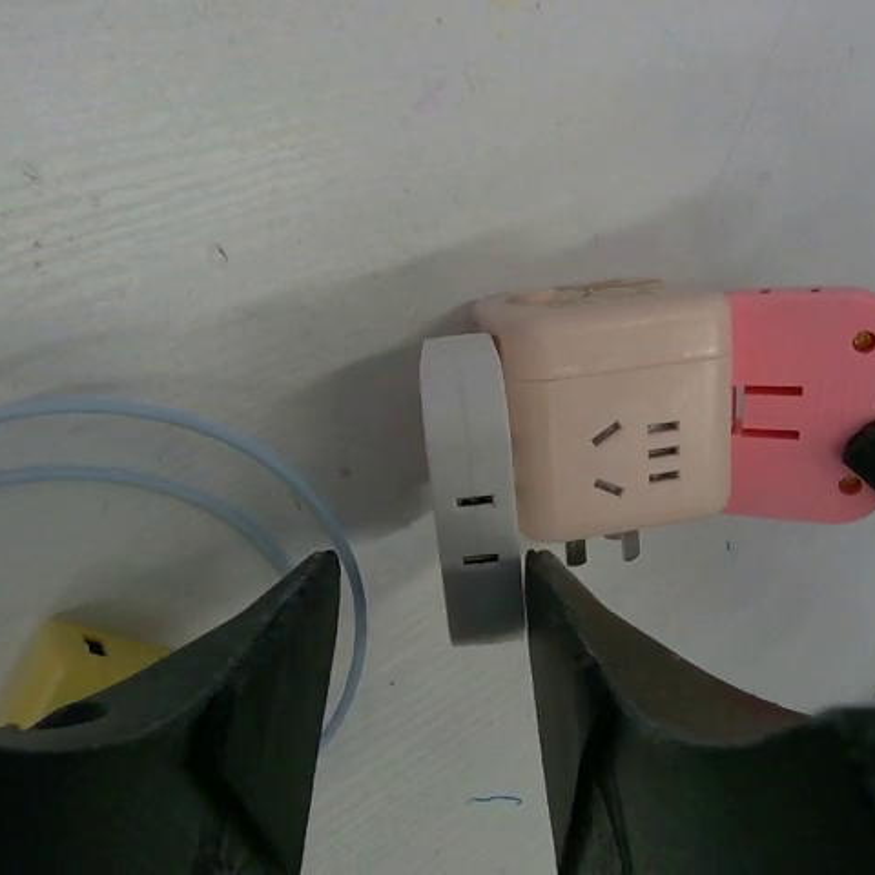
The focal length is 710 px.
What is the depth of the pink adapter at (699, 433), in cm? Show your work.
Physical size ≈ 5.6 cm
Edge pixels: (690, 288), (705, 514)
Apparent size = √((705 − 690)² + (514 − 288)²) = 226 px
Depth = focal length × physical size ÷ apparent size = 710 × 5.6 ÷ 226 = 17.6 cm
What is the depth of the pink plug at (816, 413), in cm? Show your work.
Physical size ≈ 6.5 cm
Edge pixels: (816, 520), (818, 288)
Apparent size = √((818 − 816)² + (520 − 288)²) = 232 px
Depth = focal length × physical size ÷ apparent size = 710 × 6.5 ÷ 232 = 19.9 cm
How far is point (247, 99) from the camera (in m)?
0.17
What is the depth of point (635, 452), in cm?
17.2
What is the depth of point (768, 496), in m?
0.20
